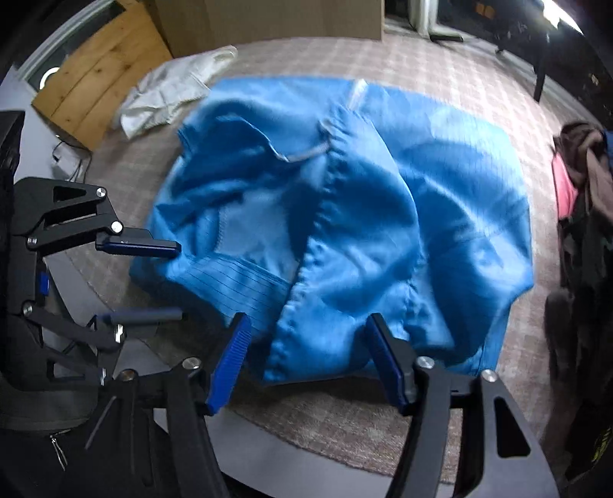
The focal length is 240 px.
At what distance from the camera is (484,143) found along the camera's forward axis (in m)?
0.146

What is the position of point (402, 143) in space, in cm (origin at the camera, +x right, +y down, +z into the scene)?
(7.6, -8.9, 16.0)

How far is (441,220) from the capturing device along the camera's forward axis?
137 millimetres

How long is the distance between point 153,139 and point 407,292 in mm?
407

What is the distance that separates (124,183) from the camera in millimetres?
275

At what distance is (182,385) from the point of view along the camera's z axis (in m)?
0.061

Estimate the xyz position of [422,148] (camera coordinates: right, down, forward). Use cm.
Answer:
(9.1, -8.4, 15.6)

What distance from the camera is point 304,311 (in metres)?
0.117

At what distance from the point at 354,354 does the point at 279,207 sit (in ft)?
0.351

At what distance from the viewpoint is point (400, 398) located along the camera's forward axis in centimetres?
6.3

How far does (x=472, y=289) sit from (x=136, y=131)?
48.7cm

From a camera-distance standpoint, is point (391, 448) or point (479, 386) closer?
point (479, 386)

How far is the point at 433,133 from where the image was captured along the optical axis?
0.510 ft

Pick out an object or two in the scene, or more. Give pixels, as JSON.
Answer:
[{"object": "pale checked rug", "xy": [440, 64]}, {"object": "grey floor", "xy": [306, 456]}]

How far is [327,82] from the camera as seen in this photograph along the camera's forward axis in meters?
0.187

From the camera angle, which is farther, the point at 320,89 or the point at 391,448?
the point at 320,89

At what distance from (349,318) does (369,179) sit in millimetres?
80

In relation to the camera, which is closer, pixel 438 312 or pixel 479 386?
pixel 479 386
